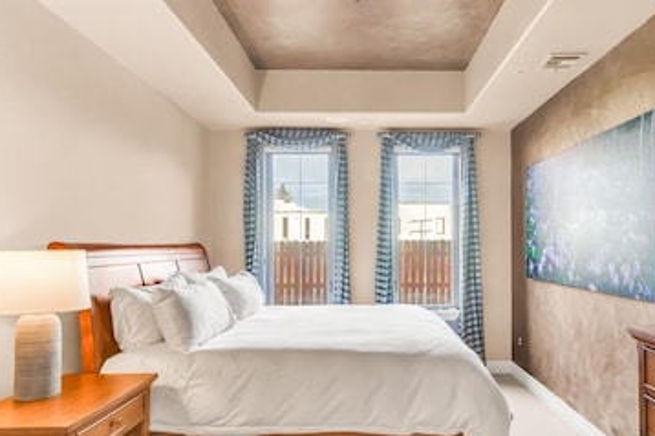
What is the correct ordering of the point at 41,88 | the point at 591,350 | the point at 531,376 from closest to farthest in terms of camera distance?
1. the point at 41,88
2. the point at 591,350
3. the point at 531,376

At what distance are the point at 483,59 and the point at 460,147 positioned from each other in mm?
1374

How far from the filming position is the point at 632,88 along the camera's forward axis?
277 cm

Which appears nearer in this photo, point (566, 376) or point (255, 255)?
point (566, 376)

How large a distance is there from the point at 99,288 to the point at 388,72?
314 cm

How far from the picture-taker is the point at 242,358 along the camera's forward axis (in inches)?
105

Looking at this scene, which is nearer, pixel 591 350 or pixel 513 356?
pixel 591 350

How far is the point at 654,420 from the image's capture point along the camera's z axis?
1.64m

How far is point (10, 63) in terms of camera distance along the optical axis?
97.4 inches

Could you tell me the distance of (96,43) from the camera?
3.17 meters

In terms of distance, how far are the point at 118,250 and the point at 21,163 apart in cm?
87

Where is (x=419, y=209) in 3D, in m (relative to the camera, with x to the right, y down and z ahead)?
(1.03, -0.08, 5.29)

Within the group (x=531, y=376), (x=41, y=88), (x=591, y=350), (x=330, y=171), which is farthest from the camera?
(x=330, y=171)

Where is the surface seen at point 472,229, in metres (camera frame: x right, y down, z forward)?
(1.56, 0.14, 5.06)

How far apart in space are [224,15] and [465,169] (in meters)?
2.79

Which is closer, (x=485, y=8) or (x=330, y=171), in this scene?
(x=485, y=8)

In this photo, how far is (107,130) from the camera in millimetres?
3353

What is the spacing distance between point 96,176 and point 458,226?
11.6 ft

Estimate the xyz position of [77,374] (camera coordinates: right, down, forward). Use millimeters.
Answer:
(-1270, 815, 2611)

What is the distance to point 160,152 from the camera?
4.16 meters

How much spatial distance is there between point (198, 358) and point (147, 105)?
214 centimetres

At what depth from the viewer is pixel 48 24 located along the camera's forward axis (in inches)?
108

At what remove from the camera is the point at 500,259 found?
5.11m
